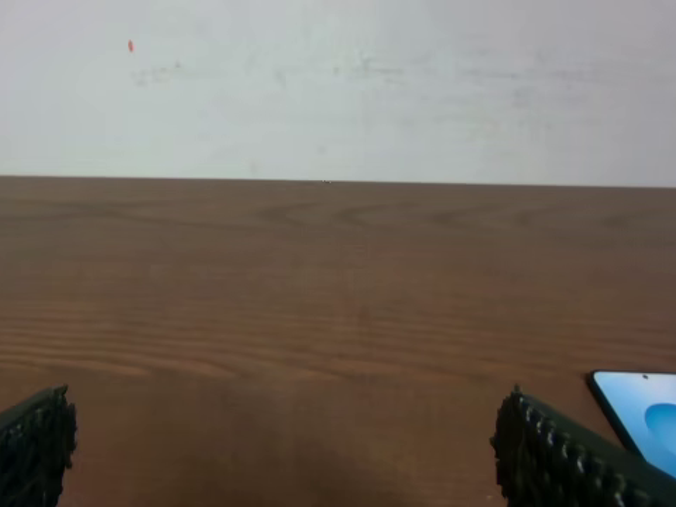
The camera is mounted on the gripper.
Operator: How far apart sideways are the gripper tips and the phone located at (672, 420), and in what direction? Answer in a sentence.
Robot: The side-to-side move that centers the gripper on the phone located at (672, 420) is 241 mm right.
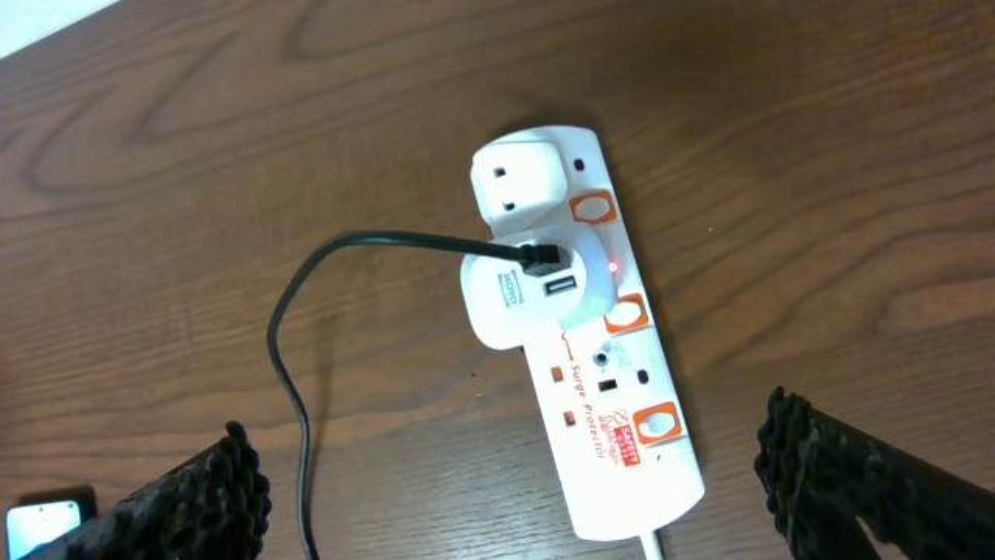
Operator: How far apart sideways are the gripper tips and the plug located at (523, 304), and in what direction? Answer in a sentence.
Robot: The side-to-side move that centers the gripper on the plug located at (523, 304) is 13 mm right.
